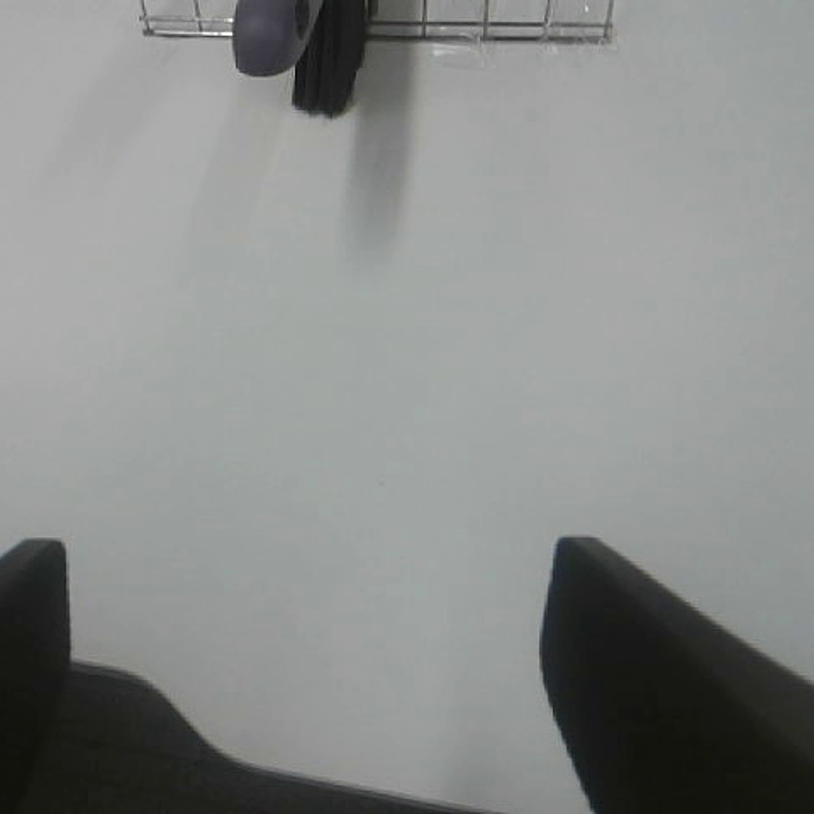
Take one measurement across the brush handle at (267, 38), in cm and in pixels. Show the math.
Real span ≈ 3.1 cm
Edges: (233, 38), (309, 38)
Apparent span = 309 − 233 = 76 px
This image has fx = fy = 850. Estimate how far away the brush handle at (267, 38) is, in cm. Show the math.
Distance from the camera = focal length × real span ÷ apparent span = 850 × 3.1 ÷ 76 = 34.7 cm
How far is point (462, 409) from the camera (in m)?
0.392
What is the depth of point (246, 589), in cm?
35.5
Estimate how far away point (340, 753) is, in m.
0.318
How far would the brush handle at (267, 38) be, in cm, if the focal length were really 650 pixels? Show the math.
Distance from the camera = focal length × real span ÷ apparent span = 650 × 3.1 ÷ 76 = 26.5 cm
